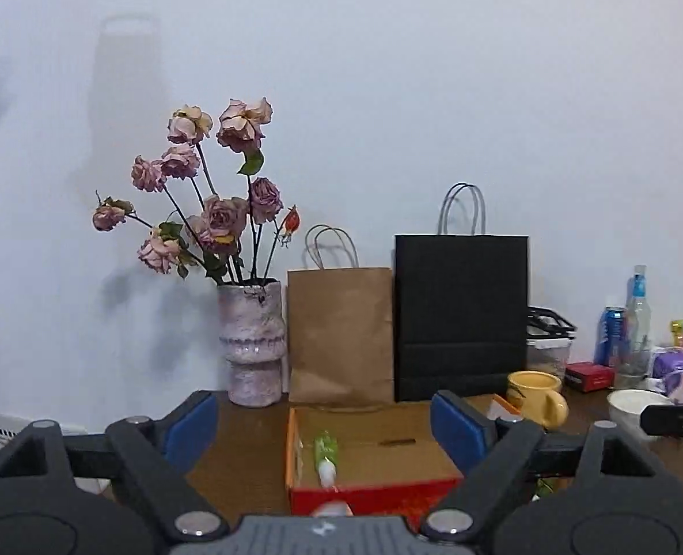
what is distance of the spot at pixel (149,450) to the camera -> 8.0cm
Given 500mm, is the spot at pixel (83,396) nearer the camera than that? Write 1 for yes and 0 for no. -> 0
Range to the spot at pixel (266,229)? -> 88.1cm
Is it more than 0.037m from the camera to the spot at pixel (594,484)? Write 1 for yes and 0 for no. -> 1
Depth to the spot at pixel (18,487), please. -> 5.4cm
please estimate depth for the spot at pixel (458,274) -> 77.8cm
